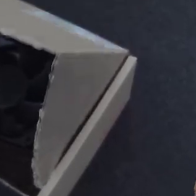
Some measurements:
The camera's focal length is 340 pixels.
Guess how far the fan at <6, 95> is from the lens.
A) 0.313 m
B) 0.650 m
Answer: A
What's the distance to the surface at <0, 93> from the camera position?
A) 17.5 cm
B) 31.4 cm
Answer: B
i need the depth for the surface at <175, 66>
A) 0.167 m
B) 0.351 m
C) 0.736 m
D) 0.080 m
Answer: B
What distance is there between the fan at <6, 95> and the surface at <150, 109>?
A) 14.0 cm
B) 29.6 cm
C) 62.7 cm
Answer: A
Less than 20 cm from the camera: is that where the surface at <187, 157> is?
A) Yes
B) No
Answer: B
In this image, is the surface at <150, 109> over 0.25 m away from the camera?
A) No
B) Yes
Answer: B
